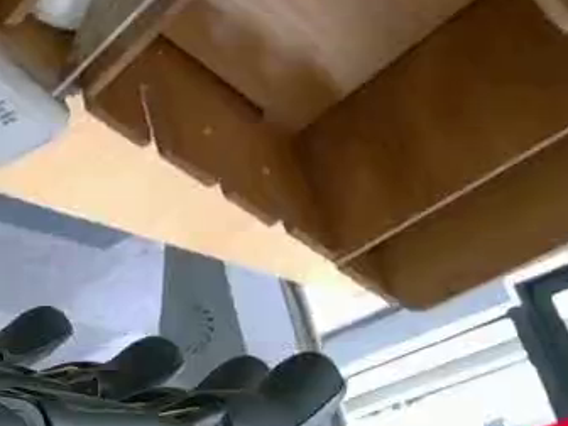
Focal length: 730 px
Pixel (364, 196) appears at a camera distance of 0.25m.
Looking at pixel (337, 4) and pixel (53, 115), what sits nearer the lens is pixel (337, 4).
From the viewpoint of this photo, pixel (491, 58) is 0.23m away.
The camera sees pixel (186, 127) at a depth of 0.23m.
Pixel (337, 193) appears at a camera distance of 0.26m.
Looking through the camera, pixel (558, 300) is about 3.48m away.
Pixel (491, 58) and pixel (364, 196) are 0.06m apart.
